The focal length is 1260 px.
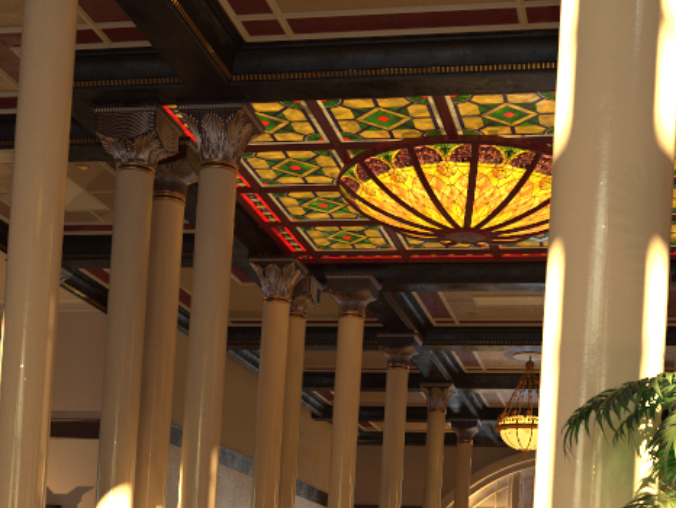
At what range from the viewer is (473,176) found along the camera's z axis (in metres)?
13.7

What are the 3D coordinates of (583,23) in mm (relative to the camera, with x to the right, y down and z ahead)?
(685, -628, 3823)

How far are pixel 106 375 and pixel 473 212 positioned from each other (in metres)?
4.49

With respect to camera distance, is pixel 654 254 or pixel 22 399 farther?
pixel 22 399

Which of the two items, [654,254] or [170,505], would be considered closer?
[654,254]

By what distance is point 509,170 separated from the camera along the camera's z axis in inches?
539

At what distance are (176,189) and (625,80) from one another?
9.99 metres

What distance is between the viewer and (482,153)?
1355 centimetres

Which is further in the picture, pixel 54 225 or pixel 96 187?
pixel 96 187

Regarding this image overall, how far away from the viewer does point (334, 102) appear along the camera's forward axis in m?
13.0

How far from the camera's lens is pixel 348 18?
11.4 m

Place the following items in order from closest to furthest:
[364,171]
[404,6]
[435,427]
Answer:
1. [404,6]
2. [364,171]
3. [435,427]

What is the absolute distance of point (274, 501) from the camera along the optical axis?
16.3 m

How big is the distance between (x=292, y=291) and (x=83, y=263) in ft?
9.76

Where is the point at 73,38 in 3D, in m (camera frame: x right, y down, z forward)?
(-1.79, -1.37, 9.22)

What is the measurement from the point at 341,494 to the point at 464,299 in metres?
4.27

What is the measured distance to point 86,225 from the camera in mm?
17372

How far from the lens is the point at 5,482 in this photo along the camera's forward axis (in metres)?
8.26

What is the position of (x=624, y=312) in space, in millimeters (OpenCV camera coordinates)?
(789, 156, 3535)

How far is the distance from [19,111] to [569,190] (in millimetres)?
6017

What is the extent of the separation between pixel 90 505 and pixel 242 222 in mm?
6726

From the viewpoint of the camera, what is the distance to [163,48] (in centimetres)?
1145

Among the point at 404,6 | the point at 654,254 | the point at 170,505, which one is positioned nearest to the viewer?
the point at 654,254
